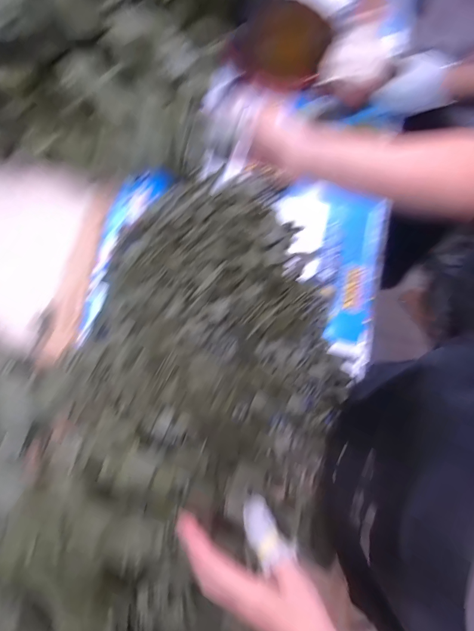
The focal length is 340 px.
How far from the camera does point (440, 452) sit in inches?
8.88

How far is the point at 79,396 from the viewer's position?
513 millimetres

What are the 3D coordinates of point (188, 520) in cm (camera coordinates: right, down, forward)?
(-4.2, 17.7, 29.3)

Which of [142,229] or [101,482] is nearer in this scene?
[101,482]

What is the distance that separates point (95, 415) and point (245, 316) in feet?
0.87

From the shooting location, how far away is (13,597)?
0.40 meters

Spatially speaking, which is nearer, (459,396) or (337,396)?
(459,396)

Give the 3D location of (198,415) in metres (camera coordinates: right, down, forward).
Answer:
(-0.058, 0.152, 0.515)

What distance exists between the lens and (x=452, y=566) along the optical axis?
19.4 cm

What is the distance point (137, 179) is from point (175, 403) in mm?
438

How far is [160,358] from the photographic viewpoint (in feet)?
1.70

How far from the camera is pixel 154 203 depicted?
25.55 inches

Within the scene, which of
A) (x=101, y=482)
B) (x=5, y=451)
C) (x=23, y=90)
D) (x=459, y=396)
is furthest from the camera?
(x=23, y=90)

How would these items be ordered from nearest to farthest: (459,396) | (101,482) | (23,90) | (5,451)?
(459,396)
(101,482)
(5,451)
(23,90)

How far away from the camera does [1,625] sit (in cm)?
37.2

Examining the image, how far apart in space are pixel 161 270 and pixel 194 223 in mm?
96

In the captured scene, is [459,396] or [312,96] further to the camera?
[312,96]

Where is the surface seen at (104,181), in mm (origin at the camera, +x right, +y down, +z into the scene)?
(-258, -260, 659)

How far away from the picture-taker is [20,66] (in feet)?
1.86

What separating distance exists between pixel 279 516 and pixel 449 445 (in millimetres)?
328

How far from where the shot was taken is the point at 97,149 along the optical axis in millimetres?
628

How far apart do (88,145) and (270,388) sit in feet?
1.79

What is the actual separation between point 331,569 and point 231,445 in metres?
0.20
